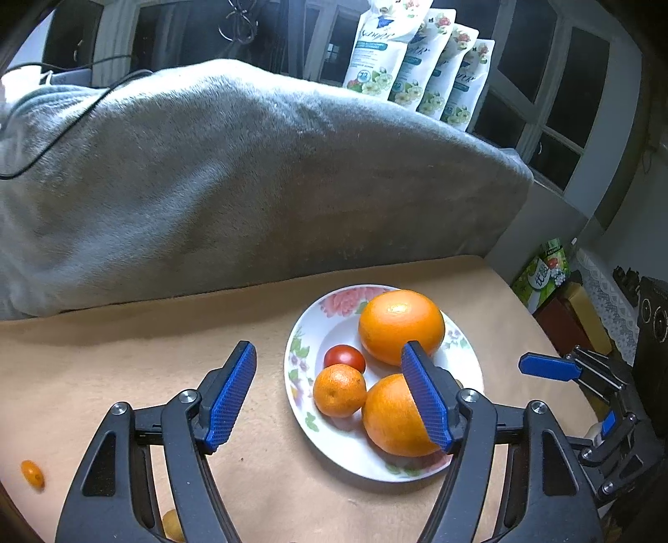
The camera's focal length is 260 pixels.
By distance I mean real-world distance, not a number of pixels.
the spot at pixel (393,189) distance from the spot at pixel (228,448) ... 0.253 meters.
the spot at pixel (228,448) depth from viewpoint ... 0.142 meters.
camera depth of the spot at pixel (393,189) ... 0.221 meters.
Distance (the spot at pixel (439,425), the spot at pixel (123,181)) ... 0.207 meters.
